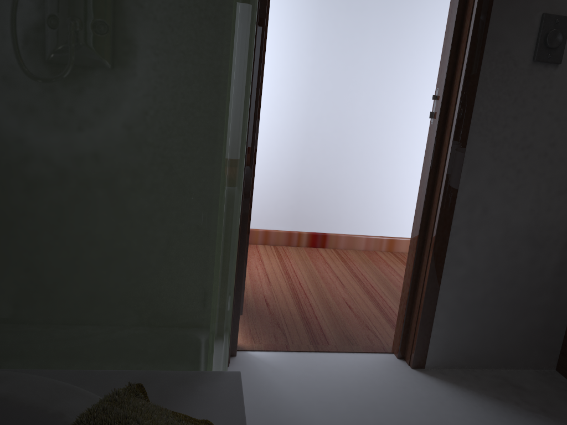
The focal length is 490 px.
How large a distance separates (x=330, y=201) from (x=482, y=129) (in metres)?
1.71

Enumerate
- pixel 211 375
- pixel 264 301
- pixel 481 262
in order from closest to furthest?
pixel 211 375
pixel 481 262
pixel 264 301

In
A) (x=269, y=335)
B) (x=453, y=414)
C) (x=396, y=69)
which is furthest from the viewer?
(x=396, y=69)

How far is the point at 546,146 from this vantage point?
1.87 metres

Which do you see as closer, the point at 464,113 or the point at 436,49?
the point at 464,113

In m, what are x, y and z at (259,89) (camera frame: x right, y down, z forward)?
(-0.09, -0.46, 1.83)

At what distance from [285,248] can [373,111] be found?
3.66 feet

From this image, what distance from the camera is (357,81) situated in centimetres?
328

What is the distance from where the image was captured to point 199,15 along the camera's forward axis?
889mm

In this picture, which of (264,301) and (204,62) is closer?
(204,62)

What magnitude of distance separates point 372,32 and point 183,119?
2619 millimetres

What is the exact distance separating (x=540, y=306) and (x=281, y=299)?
1.20 metres

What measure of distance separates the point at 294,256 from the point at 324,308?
80 cm

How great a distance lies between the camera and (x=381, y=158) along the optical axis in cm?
344

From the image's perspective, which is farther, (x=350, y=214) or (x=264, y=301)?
(x=350, y=214)

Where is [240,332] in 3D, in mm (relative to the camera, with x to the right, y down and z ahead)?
(-192, 530, 2170)

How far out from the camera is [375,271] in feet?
10.3

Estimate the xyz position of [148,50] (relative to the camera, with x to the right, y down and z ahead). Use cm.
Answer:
(-24, -29, 89)

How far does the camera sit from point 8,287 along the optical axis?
3.15 ft

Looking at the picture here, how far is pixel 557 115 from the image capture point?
1.84m

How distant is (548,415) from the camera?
1.80m

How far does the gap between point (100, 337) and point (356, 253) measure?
104 inches

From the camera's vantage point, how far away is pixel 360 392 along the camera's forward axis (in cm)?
182
